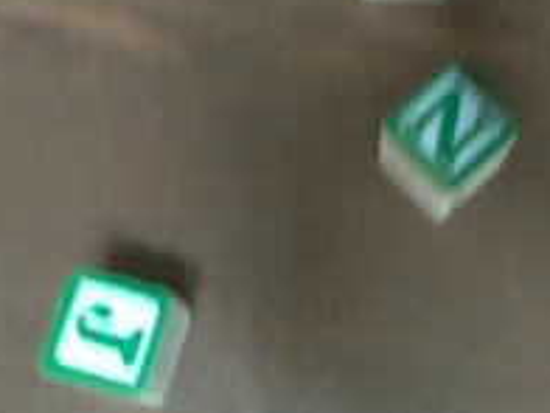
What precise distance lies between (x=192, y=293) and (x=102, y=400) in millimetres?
42

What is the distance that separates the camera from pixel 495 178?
0.946ft

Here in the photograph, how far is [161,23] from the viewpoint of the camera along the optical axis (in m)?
0.31

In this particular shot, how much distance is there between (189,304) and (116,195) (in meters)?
0.04

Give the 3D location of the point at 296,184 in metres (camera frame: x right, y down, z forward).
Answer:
(0.007, -0.007, 0.294)

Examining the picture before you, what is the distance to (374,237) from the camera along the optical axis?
0.943ft

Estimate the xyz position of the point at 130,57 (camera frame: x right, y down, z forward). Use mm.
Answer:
(-46, -48, 310)

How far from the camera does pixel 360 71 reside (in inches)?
11.88

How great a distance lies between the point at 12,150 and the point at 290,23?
0.322 feet

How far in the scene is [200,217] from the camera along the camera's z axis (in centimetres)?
29.4

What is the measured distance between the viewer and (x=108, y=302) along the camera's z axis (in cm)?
25.9

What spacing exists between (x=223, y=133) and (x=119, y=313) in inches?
2.87

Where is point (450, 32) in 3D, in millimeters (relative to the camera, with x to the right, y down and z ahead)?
(59, -58, 302)

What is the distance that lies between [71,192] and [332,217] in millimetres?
83

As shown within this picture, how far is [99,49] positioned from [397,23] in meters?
0.10

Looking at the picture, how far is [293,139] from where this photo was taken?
29.8 centimetres

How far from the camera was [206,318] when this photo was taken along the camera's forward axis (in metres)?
0.29

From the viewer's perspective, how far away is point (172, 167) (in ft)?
0.98
